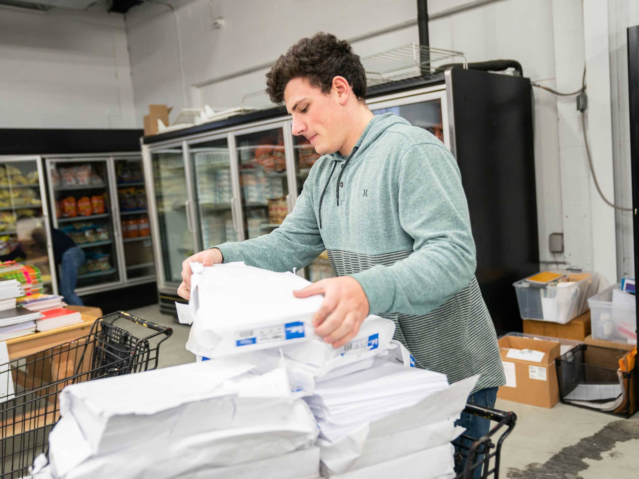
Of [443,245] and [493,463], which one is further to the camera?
[493,463]

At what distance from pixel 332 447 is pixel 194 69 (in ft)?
21.3

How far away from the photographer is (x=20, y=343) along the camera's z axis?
8.94 ft

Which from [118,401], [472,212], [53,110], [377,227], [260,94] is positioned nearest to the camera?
[118,401]

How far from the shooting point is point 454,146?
3.21 m

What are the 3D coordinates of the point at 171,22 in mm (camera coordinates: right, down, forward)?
(-1860, -2731, 6922)

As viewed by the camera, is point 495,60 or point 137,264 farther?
point 137,264

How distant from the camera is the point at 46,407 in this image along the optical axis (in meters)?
1.64

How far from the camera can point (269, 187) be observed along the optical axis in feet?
16.4

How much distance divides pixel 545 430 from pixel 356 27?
3642mm

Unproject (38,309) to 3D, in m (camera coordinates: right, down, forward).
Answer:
(-1.51, 0.38, 2.94)

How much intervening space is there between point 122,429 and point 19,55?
24.1ft

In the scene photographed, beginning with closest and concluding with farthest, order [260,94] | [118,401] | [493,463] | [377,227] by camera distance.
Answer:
[118,401] < [377,227] < [493,463] < [260,94]

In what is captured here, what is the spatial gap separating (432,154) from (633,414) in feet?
8.42

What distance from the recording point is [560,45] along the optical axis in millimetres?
3607

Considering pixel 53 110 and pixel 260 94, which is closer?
pixel 260 94

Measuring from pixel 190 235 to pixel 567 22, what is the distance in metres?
4.19

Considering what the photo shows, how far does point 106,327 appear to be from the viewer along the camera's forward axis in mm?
2018

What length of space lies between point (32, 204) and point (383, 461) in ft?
20.1

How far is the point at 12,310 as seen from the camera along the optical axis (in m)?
2.85

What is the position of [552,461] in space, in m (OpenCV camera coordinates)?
(1.08, 1.03, 2.55)

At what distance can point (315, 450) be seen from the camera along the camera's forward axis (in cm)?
85

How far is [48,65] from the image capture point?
7.01 m
